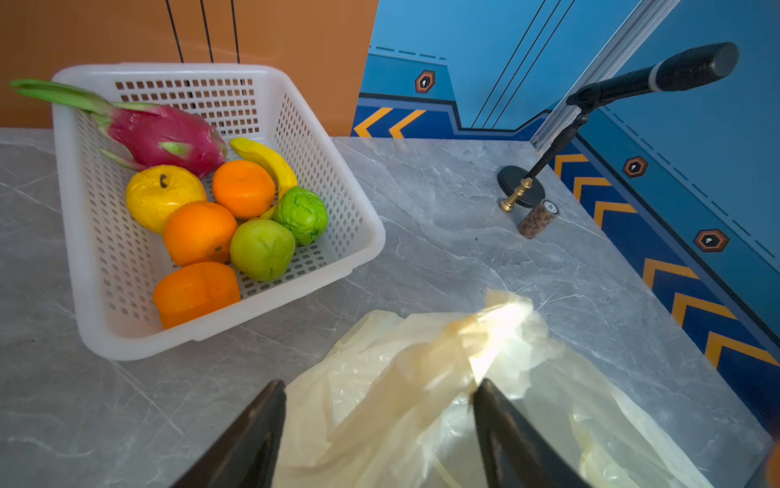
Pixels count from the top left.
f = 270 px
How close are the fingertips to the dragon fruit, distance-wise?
Approximately 0.383 m.
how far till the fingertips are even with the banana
Approximately 0.359 m.
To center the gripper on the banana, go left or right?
Left.
